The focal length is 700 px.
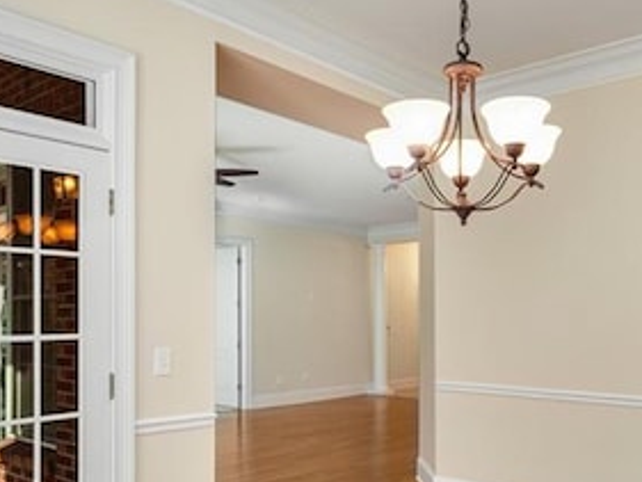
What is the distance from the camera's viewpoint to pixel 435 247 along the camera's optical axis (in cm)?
503

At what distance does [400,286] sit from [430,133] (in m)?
10.3

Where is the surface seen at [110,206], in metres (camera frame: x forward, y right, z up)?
(3.09, -0.87, 0.13)

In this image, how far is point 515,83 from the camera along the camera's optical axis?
4603 millimetres

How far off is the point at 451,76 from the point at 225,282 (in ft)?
26.7

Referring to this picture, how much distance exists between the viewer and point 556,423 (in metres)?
4.19

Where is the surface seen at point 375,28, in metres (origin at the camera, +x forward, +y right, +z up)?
(3.92, 0.31, 1.13)

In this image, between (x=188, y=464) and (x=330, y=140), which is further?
(x=330, y=140)

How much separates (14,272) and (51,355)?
35 centimetres

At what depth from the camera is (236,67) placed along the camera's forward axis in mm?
3819

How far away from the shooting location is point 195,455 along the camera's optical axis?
3271 millimetres

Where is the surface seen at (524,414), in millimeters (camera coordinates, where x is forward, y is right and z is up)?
(4357, 1324, -1126)

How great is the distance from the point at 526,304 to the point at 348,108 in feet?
5.50

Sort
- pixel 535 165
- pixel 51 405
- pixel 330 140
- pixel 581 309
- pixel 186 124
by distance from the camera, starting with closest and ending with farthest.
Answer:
pixel 535 165
pixel 51 405
pixel 186 124
pixel 581 309
pixel 330 140

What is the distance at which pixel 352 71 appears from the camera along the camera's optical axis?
419 centimetres

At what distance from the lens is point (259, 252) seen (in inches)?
399

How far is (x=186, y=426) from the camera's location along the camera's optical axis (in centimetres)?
325

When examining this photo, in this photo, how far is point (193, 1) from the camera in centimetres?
344

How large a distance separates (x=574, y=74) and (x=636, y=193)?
0.85m

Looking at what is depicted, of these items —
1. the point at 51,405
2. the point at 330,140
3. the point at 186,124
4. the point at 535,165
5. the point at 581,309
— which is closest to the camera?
the point at 535,165

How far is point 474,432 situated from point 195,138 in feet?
8.81

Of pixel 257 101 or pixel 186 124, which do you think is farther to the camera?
pixel 257 101

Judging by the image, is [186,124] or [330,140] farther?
[330,140]
